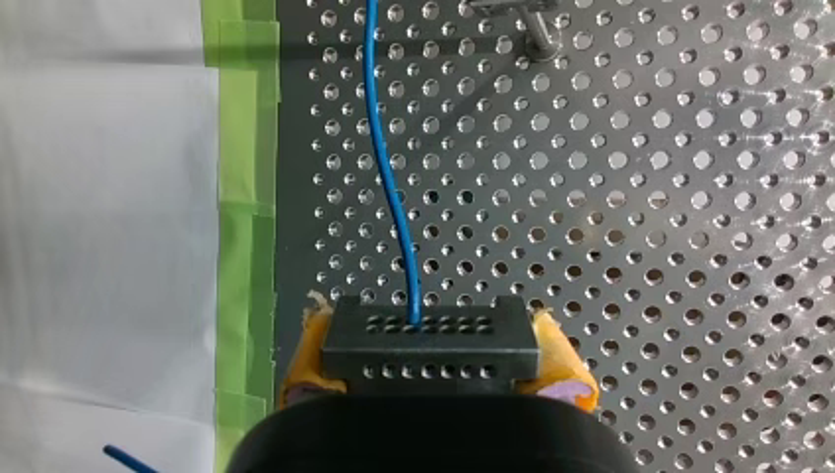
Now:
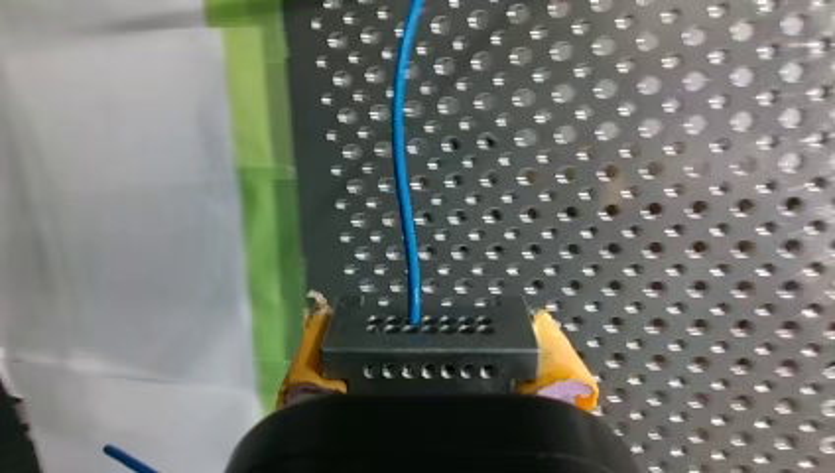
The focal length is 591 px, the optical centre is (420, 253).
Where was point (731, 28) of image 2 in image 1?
[692, 118]
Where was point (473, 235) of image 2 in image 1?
[445, 285]
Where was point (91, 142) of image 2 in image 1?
[72, 163]
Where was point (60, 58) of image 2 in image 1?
[50, 78]
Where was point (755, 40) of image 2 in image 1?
[713, 131]
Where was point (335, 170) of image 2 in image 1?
[318, 212]
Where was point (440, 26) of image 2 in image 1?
[429, 89]
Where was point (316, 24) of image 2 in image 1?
[313, 75]
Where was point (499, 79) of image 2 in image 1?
[480, 142]
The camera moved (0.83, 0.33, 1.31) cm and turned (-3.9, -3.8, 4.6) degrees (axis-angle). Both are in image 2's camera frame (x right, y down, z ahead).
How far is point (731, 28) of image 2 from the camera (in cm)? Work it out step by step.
Match in image 1: (692, 118)
Lens distortion: small
With the camera's turn undone = (692, 118) rotated by (3.9, 3.8, -4.6) degrees = (733, 45)
Parallax in y = 45 - 28 = 17 px
Pixels from centre = 45 - 253 = -208 px
Depth = (focal length * move down - pixels from centre * move ahead) / parallax = (591 * 0.33 - (-208) * 1.31) / 17 = (195.03 - (-272.48)) / 17 = 467.51 / 17 = 27.5 cm
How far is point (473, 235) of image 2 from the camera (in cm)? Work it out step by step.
Match in image 1: (445, 285)
Lens distortion: small
With the camera's turn undone = (445, 285) rotated by (3.9, 3.8, -4.6) degrees = (485, 241)
Parallax in x = 485 - 473 = 12 px
Pixels from centre = 485 - 420 = 65 px
Depth = (focal length * move right - pixels from centre * move ahead) / parallax = (591 * 0.83 - 65 * 1.31) / 12 = (490.53 - 85.15) / 12 = 405.38 / 12 = 33.8 cm
